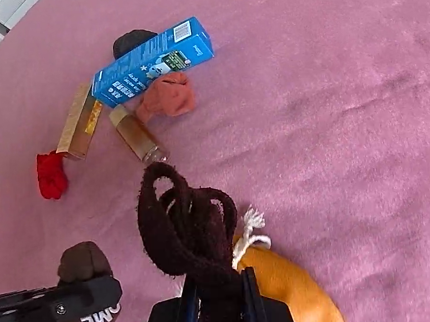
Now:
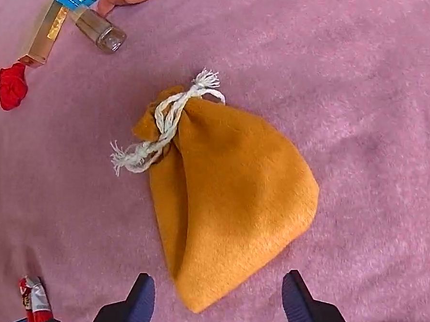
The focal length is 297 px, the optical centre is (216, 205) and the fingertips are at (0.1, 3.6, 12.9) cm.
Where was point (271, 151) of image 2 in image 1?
[311, 304]
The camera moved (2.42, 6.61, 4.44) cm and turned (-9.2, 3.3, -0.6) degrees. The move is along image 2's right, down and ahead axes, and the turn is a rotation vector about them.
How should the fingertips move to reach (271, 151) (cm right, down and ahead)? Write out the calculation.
Same point in image 1: (311, 304)
Lens distortion: too large to triangulate
Depth ≈ 15.3 cm
Right of the camera = (x - centre x) * depth / focal length = (271 - 216) * 15.3 / 297 = 2.8 cm
Down from the camera = (y - centre y) * depth / focal length = (151 - 205) * 15.3 / 297 = -2.8 cm
Offset = (right, down, depth) - fingertips = (2.8, -2.8, 15.3) - (0.1, 3.6, 12.9) = (2.7, -6.4, 2.4) cm
If I closed now, would that point be between the fingertips? no
